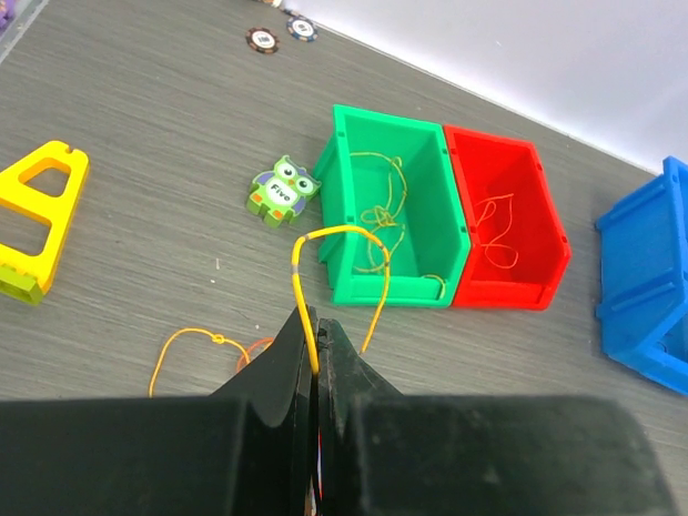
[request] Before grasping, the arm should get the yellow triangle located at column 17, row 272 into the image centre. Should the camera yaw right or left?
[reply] left
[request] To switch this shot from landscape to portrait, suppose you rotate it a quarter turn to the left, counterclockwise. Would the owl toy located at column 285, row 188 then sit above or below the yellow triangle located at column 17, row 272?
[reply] above
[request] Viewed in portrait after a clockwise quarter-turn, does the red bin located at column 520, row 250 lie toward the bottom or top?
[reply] bottom
